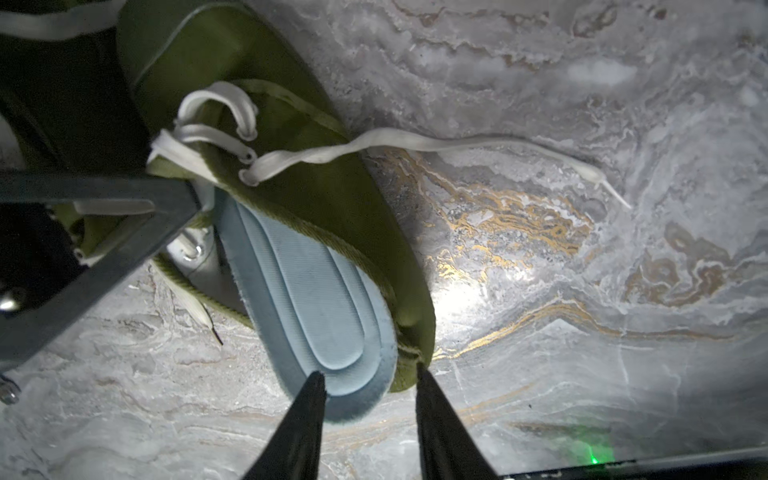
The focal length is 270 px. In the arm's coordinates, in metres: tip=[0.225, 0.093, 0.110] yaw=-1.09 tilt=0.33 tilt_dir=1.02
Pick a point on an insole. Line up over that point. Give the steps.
Insole: pixel (316, 305)
Where the gripper would land: (399, 281)
Offset right in the image ≈ -0.042 m
Offset up in the image ≈ 0.003 m
Image right, in the arm's axes = (cos(yaw), sin(yaw)) = (cos(-1.09), sin(-1.09)) = (0.462, -0.887)
Image up, in the arm's axes = (-sin(yaw), cos(yaw)) = (0.887, 0.462)
Move = offset right × image right + offset up × image up = -0.042 × (0.462, -0.887) + 0.003 × (0.887, 0.462) = (-0.017, 0.039) m
Goal = tip + move = (0.225, 0.093) + (-0.017, 0.039) = (0.208, 0.132) m
Distance to move = √((-0.017)² + 0.039²) = 0.043 m
Lined up to begin with (within 0.02 m)? 0.043 ≥ 0.02, so no
